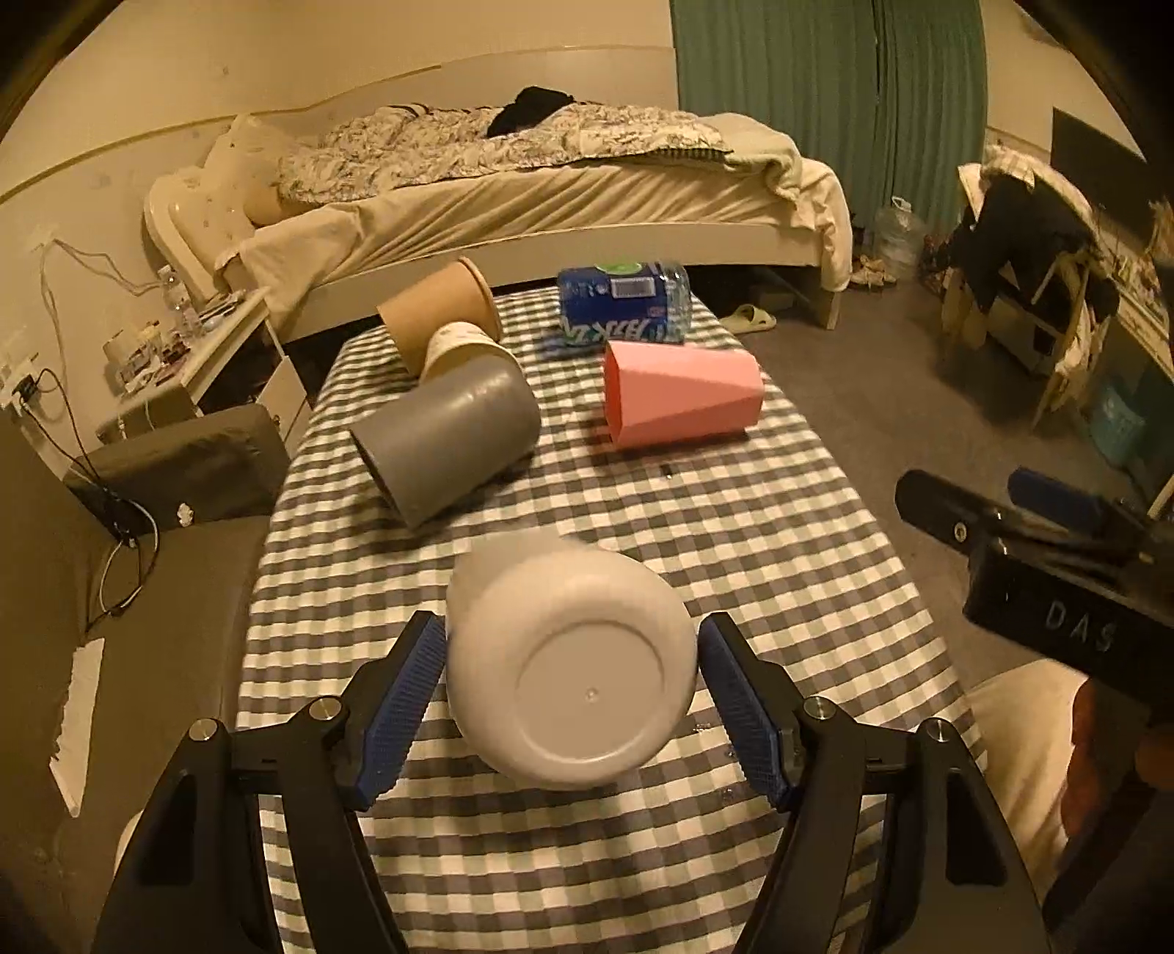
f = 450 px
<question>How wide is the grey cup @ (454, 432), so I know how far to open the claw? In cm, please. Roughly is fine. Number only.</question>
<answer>7</answer>
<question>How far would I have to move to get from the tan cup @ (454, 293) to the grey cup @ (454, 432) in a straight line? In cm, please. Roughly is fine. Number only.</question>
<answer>16</answer>
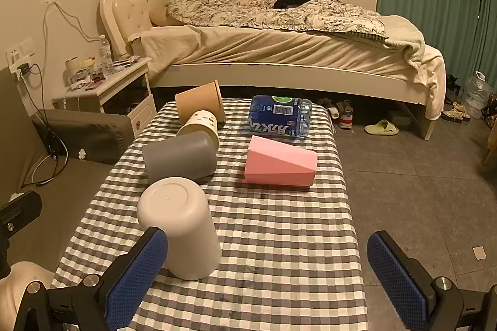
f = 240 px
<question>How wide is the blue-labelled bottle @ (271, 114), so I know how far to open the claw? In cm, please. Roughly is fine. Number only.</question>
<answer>7</answer>
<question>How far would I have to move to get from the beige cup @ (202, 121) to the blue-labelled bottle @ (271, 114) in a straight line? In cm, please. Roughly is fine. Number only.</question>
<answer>12</answer>
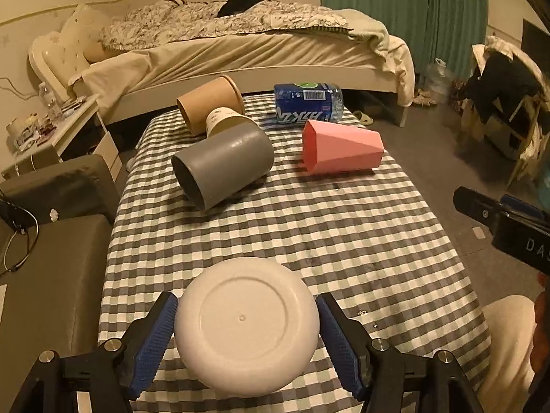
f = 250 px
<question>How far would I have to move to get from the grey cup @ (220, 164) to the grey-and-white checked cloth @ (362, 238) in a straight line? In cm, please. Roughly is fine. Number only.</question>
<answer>16</answer>
